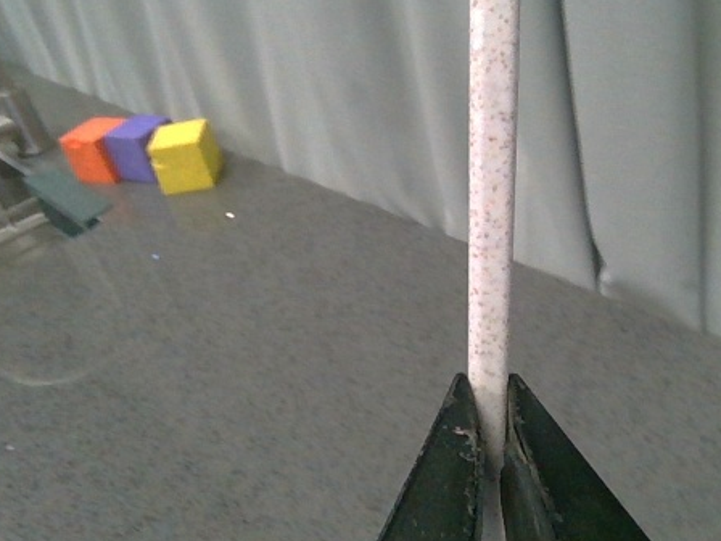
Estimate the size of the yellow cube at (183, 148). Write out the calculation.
Actual span ≈ 8.2 cm
Edge pixels: (177, 123), (194, 190)
Apparent span = sqrt((194 - 177)^2 + (190 - 123)^2) = 69 px
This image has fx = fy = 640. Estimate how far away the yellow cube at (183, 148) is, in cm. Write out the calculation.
Depth = focal length * actual span / apparent span = 640 * 8.2 / 69 = 76.1 cm
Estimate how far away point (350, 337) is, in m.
0.515
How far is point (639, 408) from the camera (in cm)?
41.5
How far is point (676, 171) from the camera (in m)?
0.402
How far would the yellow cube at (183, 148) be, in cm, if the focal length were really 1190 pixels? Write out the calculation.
Depth = focal length * actual span / apparent span = 1190 * 8.2 / 69 = 141.4 cm
